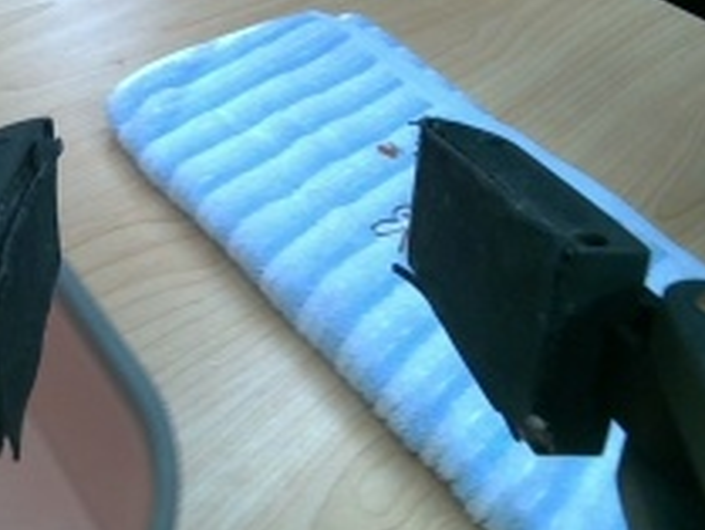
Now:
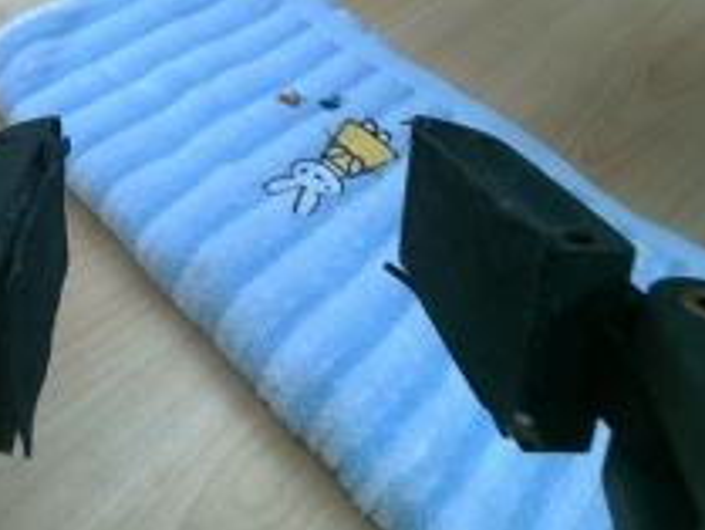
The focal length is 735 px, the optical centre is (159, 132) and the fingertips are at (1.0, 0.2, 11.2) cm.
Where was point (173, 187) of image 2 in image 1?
[293, 225]
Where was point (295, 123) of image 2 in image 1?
[394, 171]
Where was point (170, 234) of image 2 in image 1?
[294, 267]
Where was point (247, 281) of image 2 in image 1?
[366, 311]
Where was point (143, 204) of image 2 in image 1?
[267, 239]
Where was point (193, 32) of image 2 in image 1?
[298, 84]
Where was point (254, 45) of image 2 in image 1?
[353, 99]
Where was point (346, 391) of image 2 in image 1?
[460, 411]
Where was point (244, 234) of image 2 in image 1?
[360, 270]
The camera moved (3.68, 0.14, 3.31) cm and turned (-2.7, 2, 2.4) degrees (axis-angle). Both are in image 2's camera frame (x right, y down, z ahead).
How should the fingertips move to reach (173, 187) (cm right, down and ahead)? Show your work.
Same point in image 1: (293, 225)
Lens distortion: small
Corrected for the turn = (293, 225) rotated by (2.7, -2, -2.4) degrees = (269, 184)
Disparity in x = 269 - 173 = 96 px
Pixels from centre = 269 - 159 = 110 px
Depth = (focal length × move right - pixels from centre × move ahead) / disparity = (735 × 3.68 - 110 × 3.31) / 96 = (2704.8 - 364.1) / 96 = 2340.7 / 96 = 24.4 cm
Right of the camera = (x - centre x) × depth / focal length = (173 - 159) × 24.4 / 735 = 0.5 cm
Down from the camera = (y - centre y) × depth / focal length = (187 - 132) × 24.4 / 735 = 1.8 cm
Offset = (right, down, depth) - fingertips = (0.5, 1.8, 24.4) - (1.0, 0.2, 11.2) = (-0.5, 1.6, 13.2) cm
Between the fingers? no
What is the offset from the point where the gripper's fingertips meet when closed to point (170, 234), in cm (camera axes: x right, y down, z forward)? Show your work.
Same point in image 1: (294, 267)
Lens distortion: small
Corrected for the turn = (294, 267) rotated by (2.7, -2, -2.4) degrees = (271, 226)
Disparity in x = 271 - 170 = 101 px
Pixels from centre = 271 - 159 = 112 px
Depth = (focal length × move right - pixels from centre × move ahead) / disparity = (735 × 3.68 - 112 × 3.31) / 101 = (2704.8 - 370.72) / 101 = 2334.08 / 101 = 23.1 cm
Right of the camera = (x - centre x) × depth / focal length = (170 - 159) × 23.1 / 735 = 0.3 cm
Down from the camera = (y - centre y) × depth / focal length = (234 - 132) × 23.1 / 735 = 3.2 cm
Offset = (right, down, depth) - fingertips = (0.3, 3.2, 23.1) - (1.0, 0.2, 11.2) = (-0.7, 3.0, 11.9) cm
Between the fingers? no
